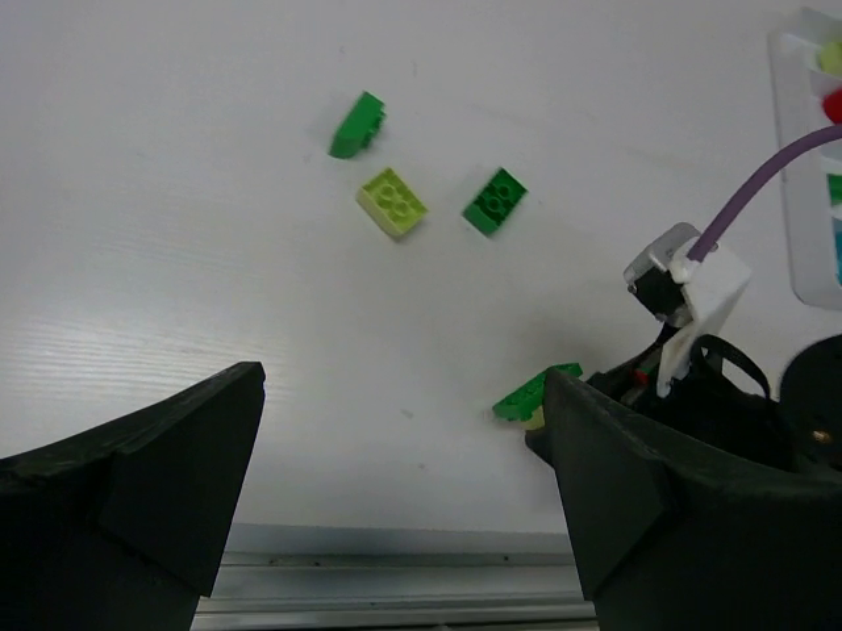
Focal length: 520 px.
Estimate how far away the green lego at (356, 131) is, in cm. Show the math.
Physical size ≈ 5.4 cm
Endpoints: (339, 158), (378, 99)
Size in the image = sqrt((378 - 339)^2 + (158 - 99)^2) = 71 px
Distance = focal length * physical size / size in the image = 520 * 5.4 / 71 = 39.5 cm
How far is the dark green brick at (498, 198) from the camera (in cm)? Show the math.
Physical size ≈ 5.4 cm
Endpoints: (474, 227), (515, 179)
Size in the image = sqrt((515 - 474)^2 + (227 - 179)^2) = 63 px
Distance = focal length * physical size / size in the image = 520 * 5.4 / 63 = 44.6 cm
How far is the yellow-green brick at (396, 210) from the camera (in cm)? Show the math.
Physical size ≈ 5.1 cm
Endpoints: (370, 180), (412, 229)
Size in the image = sqrt((412 - 370)^2 + (229 - 180)^2) = 65 px
Distance = focal length * physical size / size in the image = 520 * 5.1 / 65 = 40.8 cm
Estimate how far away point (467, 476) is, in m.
0.393
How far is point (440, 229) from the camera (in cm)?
42.5
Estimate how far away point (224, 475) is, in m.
0.123
